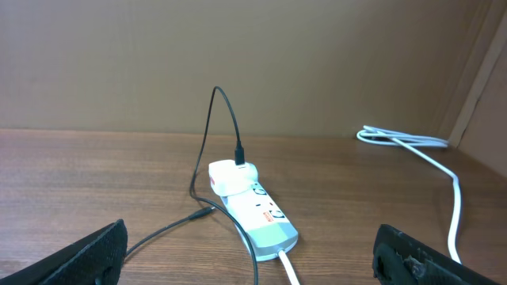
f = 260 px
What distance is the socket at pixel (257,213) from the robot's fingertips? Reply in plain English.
The socket at pixel (257,213) sits 25.8 cm from the gripper's fingertips.
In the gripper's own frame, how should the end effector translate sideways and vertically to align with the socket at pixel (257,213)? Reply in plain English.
In gripper coordinates, pointing the fingers straight at the socket at pixel (257,213) calls for a shift of 0.8 cm to the right and 15.9 cm down.
